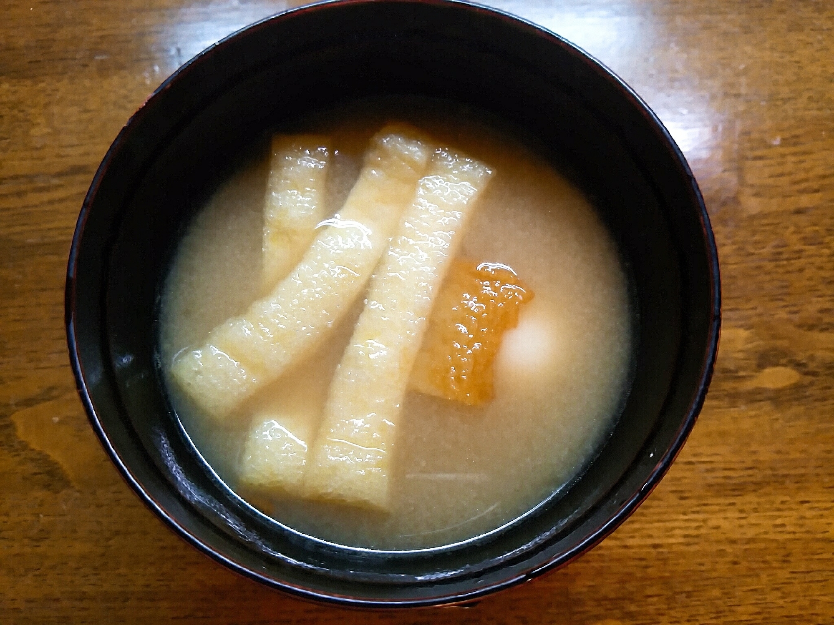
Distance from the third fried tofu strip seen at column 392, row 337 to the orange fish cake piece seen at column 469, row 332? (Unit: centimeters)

1.5 cm

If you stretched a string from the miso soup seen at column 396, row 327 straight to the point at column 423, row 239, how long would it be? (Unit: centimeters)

1.8 cm

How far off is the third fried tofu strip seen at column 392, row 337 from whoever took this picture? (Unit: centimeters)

17.9 cm

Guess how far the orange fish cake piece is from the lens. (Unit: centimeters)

18.1 cm

